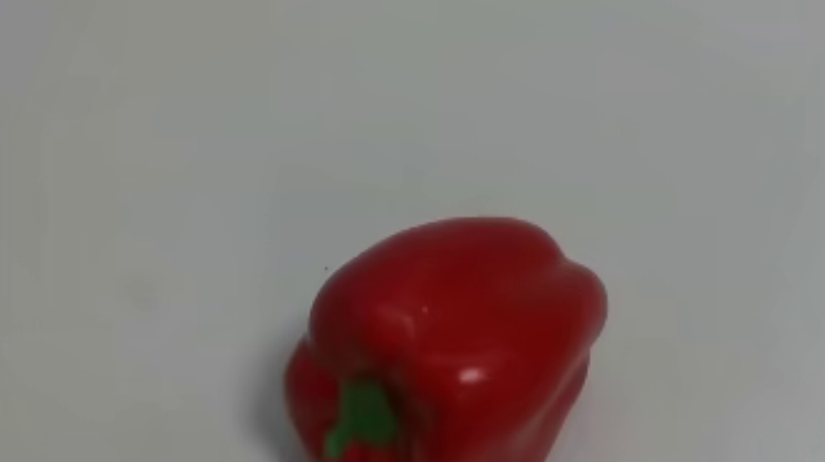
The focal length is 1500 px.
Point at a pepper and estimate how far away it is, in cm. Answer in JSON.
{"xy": [438, 363], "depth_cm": 37.3}
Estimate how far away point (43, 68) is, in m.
0.548
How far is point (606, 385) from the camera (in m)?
0.457
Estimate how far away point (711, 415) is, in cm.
44.9
